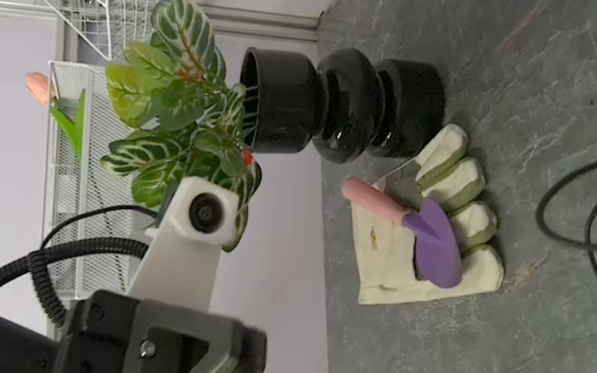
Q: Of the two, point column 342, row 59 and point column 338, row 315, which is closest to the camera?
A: point column 342, row 59
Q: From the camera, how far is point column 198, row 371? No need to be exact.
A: 19 cm
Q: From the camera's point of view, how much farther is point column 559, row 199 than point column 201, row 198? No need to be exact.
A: 9 cm
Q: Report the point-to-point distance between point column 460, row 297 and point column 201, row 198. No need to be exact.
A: 29 cm
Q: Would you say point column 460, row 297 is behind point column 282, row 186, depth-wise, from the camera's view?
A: no
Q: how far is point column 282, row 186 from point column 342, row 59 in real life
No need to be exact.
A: 34 cm
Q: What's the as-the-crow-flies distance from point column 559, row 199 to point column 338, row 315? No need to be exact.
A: 41 cm
